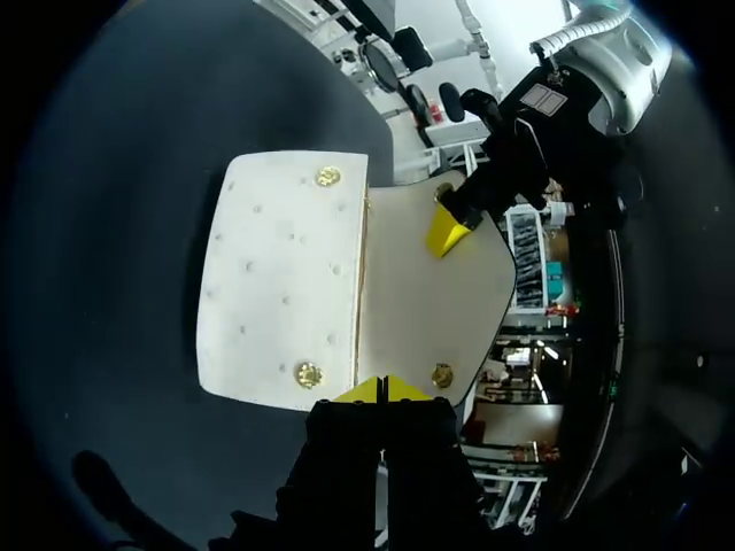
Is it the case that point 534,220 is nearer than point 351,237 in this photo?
No

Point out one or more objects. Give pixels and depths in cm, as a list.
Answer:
- bag (281, 299): 16.0 cm

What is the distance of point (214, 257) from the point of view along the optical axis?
0.516ft

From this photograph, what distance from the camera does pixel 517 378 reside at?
3730 millimetres

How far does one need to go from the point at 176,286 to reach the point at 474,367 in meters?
0.263

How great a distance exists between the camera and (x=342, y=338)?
6.30 inches

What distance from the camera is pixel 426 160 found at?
1.086 metres

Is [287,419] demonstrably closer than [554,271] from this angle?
Yes

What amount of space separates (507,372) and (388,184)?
450.8 centimetres

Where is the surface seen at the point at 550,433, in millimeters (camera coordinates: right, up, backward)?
(3028, -2655, -2917)

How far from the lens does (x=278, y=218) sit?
0.167 meters

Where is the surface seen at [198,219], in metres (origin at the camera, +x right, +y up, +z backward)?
(-0.181, 0.064, -0.185)

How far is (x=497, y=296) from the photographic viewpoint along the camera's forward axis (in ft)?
0.505

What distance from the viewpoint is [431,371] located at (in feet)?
0.580

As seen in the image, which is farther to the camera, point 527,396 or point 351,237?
point 527,396

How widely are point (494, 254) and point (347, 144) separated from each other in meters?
0.374

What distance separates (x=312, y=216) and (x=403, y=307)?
10.1 centimetres

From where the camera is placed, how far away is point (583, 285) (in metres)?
2.841
